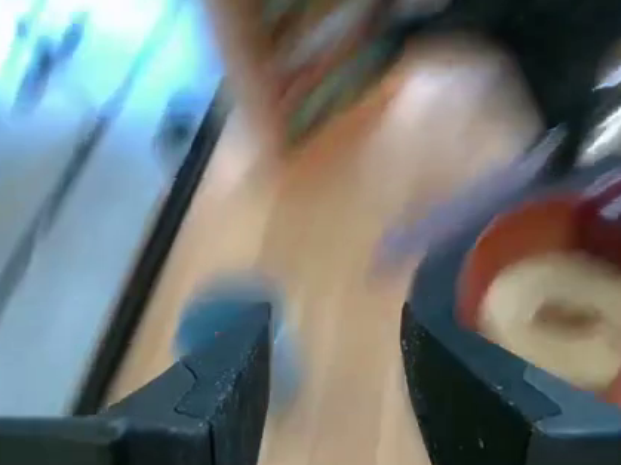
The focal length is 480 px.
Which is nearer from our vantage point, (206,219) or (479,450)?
(479,450)

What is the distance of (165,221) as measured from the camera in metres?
0.512

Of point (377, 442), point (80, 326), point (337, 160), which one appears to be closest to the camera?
point (377, 442)

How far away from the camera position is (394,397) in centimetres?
37.0

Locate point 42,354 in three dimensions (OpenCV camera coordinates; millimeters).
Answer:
(-880, 401, 1523)

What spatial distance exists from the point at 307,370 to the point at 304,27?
0.300 metres

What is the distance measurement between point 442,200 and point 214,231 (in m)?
0.233

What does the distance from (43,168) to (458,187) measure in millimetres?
2126

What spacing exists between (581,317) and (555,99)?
0.204 m

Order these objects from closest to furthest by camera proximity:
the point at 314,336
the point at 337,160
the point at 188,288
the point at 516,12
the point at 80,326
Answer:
the point at 516,12 → the point at 314,336 → the point at 188,288 → the point at 337,160 → the point at 80,326

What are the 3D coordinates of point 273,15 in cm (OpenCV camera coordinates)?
(-3.2, -18.2, 40.1)

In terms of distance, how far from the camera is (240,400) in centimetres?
7.2

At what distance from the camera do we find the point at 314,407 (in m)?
0.377

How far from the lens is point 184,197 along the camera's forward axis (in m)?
0.536

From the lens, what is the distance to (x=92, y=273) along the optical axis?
167.5 centimetres

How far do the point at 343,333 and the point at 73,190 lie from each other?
1.883 metres

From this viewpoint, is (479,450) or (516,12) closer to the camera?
(479,450)

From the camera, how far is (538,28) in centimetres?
20.7

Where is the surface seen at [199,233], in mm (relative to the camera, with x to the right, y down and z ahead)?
(-119, 1, 505)

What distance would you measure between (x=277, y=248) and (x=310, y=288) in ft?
0.191

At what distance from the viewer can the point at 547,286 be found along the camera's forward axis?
1.203ft

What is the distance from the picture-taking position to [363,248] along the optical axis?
454 millimetres

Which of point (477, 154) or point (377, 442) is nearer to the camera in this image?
point (377, 442)
